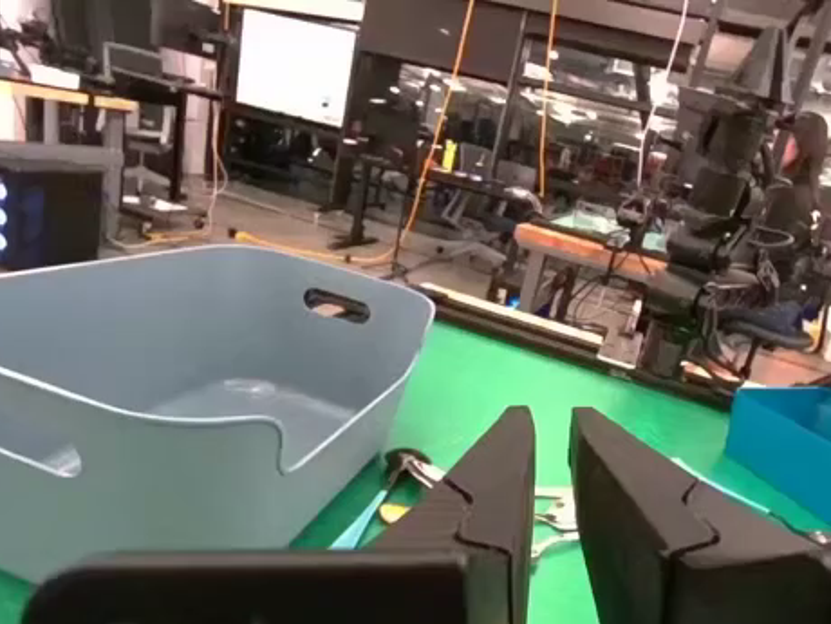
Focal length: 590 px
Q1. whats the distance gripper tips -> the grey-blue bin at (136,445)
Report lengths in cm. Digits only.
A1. 17.6

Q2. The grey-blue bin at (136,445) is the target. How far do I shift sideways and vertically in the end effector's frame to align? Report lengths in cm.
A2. left 14.2, down 5.6

